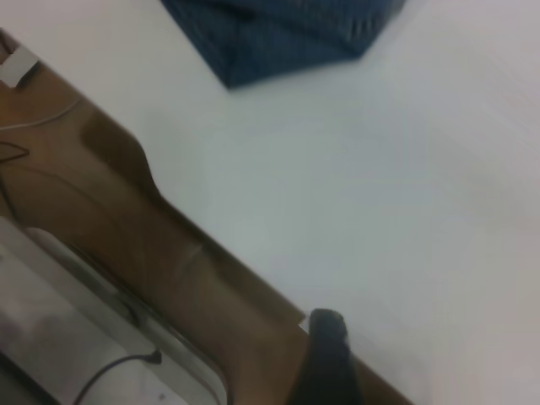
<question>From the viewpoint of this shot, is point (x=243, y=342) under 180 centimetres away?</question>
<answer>yes</answer>
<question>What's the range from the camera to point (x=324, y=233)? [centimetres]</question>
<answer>41.9 centimetres</answer>
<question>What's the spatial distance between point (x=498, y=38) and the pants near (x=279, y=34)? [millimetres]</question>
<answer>190 millimetres</answer>
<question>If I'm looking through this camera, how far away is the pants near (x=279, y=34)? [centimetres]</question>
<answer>44.1 centimetres</answer>
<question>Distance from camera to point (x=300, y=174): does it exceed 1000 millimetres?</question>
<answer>no</answer>
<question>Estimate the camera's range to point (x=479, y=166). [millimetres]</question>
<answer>431 millimetres</answer>
